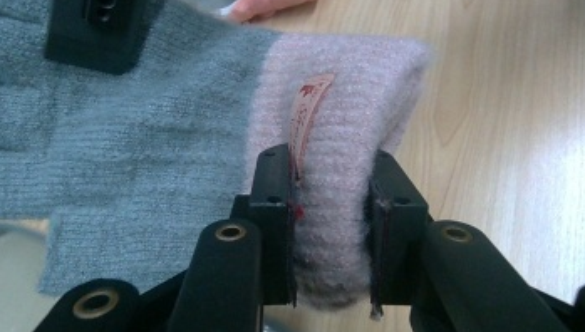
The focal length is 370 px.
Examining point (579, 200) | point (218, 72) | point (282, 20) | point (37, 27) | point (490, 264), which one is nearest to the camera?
point (490, 264)

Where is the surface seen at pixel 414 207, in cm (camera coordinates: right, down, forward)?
(2.4, 0.8, 7.3)

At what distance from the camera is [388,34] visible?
12.28 inches

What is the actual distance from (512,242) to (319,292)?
184 mm

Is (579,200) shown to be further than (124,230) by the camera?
Yes

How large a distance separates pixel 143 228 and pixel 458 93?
246 mm

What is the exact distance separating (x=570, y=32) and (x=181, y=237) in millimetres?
303

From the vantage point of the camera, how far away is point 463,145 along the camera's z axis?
25.5 cm

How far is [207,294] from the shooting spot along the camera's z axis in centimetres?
5.4

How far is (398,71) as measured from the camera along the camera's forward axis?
10.5 cm

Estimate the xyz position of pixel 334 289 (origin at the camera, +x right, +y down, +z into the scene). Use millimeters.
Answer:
(10, 30, 88)

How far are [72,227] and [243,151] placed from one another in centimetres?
5.5

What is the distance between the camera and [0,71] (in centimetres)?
9.9

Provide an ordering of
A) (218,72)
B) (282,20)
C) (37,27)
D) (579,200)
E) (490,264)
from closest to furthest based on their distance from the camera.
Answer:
(490,264) < (37,27) < (218,72) < (579,200) < (282,20)

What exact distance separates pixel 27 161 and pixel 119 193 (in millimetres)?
30

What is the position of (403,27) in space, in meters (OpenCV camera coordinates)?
(0.094, -0.118, 0.310)

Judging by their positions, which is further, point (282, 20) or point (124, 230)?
point (282, 20)

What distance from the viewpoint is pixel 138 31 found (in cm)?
10.3

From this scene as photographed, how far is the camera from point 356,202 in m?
0.09

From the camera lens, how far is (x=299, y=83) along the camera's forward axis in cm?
11.5

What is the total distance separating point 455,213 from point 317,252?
0.596 ft

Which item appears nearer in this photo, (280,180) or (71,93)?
(280,180)

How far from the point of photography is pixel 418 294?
7.5cm
